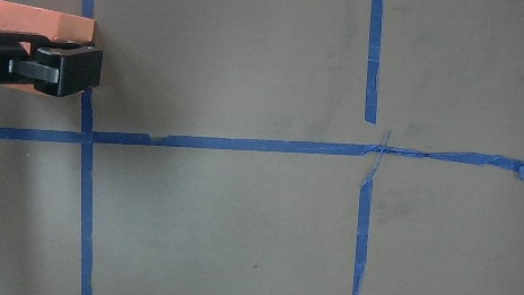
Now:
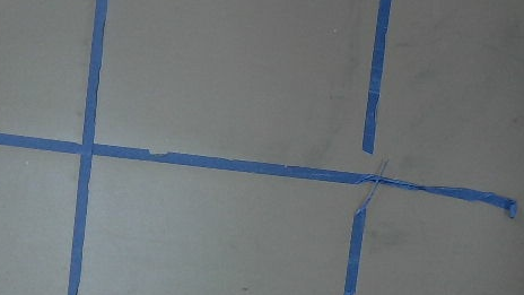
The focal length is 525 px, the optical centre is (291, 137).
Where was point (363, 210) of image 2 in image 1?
[369, 181]
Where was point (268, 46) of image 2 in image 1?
[261, 20]
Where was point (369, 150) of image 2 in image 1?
[372, 120]
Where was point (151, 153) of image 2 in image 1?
[152, 137]
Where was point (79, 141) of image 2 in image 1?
[78, 130]
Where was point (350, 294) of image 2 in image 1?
[361, 265]
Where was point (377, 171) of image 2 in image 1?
[381, 140]
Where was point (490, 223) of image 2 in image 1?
[499, 186]
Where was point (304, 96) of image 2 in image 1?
[302, 69]
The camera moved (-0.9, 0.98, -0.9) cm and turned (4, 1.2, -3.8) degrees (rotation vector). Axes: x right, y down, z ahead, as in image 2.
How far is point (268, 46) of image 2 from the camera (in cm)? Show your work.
Same point in image 1: (261, 20)
Lens distortion: small
Without the rotation = (261, 20) rotated by (-4, -1.2, 3.8) degrees = (257, 56)
Shift in x = 257 - 268 = -11 px
Pixels from centre = 257 - 291 = -34 px
Depth = (focal length · move right - pixels from centre · move ahead) / shift = (525 · (-0.9) - (-34) · (-0.9)) / (-11) = (-472.5 - 30.6) / (-11) = -503.1 / (-11) = 45.7 cm
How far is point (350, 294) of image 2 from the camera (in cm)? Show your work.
Same point in image 1: (361, 265)
Lens distortion: small
Without the rotation = (361, 265) rotated by (-4, -1.2, 3.8) degrees = (341, 308)
Shift in y = 308 - 294 = 14 px
Pixels from centre = 308 - 137 = 171 px
Depth = (focal length · move down - pixels from centre · move ahead) / shift = (525 · 0.98 - 171 · (-0.9)) / 14 = (514.5 - (-153.9)) / 14 = 668.4 / 14 = 47.7 cm
